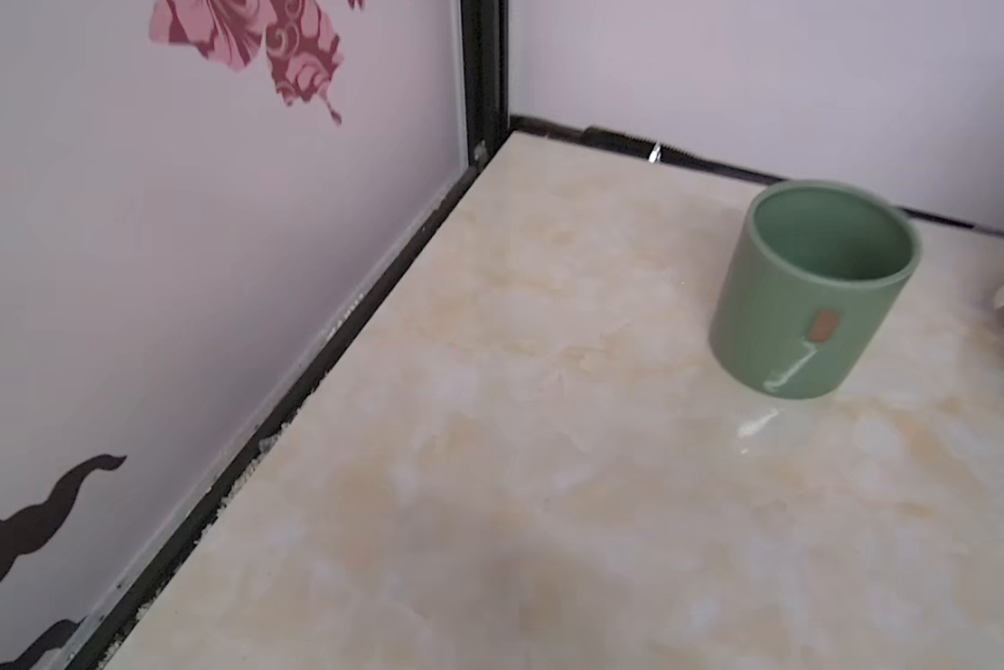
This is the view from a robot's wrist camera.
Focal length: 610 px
Do you know how wide the grey-green cup at pixel <777, 353> is? A rough figure will do.

Around 8 cm, I'd say.

What distance separates the grey-green cup at pixel <777, 353> from the camera? A rough figure will do.

It's roughly 31 cm from the lens.

